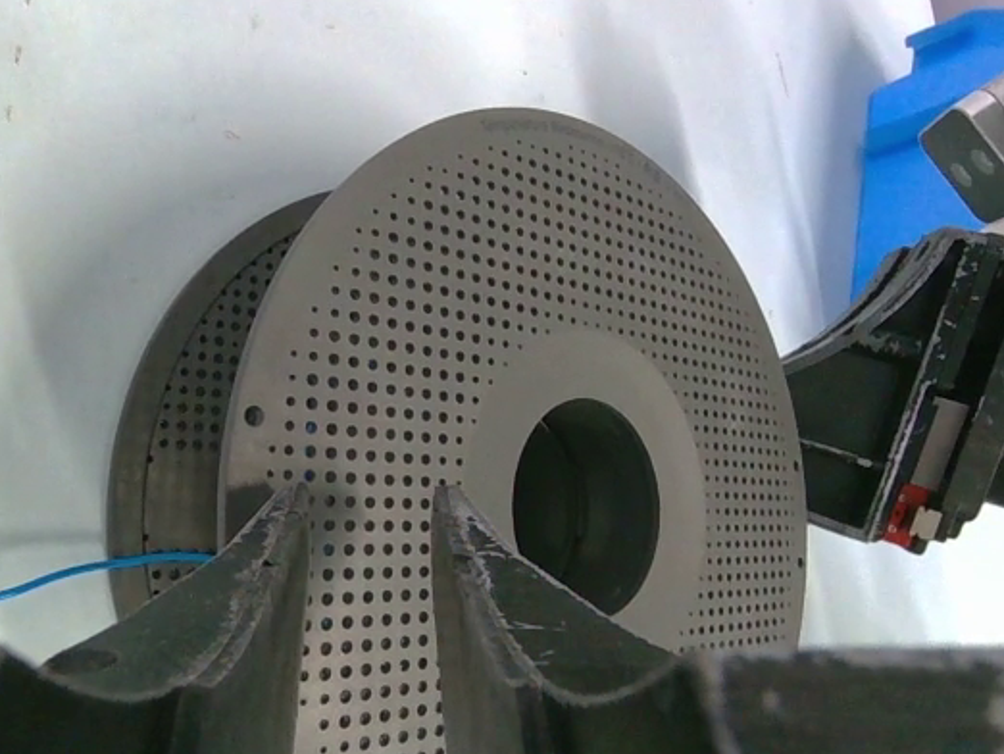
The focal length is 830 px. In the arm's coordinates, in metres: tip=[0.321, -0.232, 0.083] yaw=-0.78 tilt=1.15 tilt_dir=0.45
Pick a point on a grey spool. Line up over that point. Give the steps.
Grey spool: at (512, 349)
Going straight down, the gripper lands at: (195, 518)
Offset right in the picture ≈ 0.049 m
Offset up in the picture ≈ 0.039 m
Picture right, in the arm's axes = (cos(yaw), sin(yaw)) = (cos(-0.78), sin(-0.78)) = (0.711, -0.703)
Picture up, in the arm's axes = (-sin(yaw), cos(yaw)) = (0.703, 0.711)
Move = offset right × picture right + offset up × picture up = 0.049 × (0.711, -0.703) + 0.039 × (0.703, 0.711) = (0.062, -0.007) m
Goal = tip + move = (0.321, -0.232) + (0.062, -0.007) = (0.383, -0.239) m
Length of the move = √(0.062² + (-0.007)²) = 0.062 m
Lined up before the move (within 0.02 m)? 0.062 ≥ 0.02, so no
